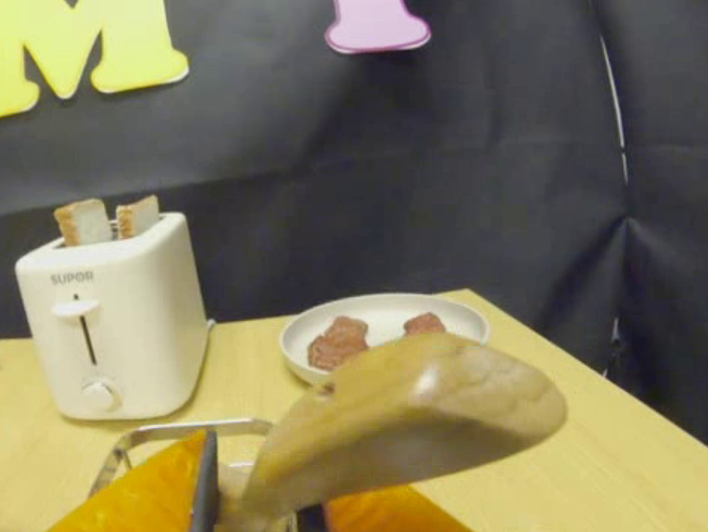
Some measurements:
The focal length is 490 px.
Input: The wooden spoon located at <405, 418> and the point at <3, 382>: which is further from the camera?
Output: the point at <3, 382>
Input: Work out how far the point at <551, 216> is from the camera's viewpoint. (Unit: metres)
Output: about 0.764 metres
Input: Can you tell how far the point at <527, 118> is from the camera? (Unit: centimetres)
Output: about 72.0 centimetres
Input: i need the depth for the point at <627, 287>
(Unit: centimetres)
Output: about 82.1 centimetres
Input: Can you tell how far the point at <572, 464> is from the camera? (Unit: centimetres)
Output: about 27.8 centimetres
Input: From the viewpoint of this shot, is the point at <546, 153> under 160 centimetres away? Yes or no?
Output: yes
